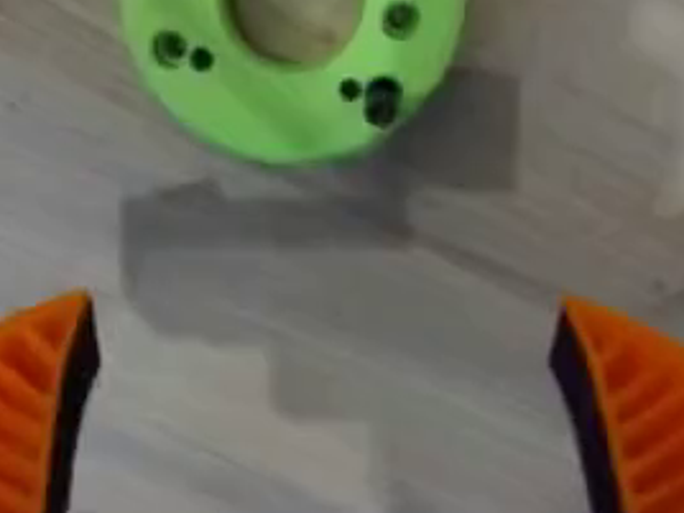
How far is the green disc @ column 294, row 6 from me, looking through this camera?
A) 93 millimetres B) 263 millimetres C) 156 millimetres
B)
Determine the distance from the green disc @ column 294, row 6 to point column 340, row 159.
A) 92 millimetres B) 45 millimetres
B)
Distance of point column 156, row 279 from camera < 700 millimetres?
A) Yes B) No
A)
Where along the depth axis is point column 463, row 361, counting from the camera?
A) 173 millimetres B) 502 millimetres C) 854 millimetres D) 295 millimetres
D)
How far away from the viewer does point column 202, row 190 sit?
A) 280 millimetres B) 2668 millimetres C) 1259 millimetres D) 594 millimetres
A)
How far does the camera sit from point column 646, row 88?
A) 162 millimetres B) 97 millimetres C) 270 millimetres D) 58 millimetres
C)
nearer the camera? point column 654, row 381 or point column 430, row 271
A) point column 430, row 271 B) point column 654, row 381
B)
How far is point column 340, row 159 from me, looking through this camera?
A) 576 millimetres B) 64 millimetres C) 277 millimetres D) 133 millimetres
C)
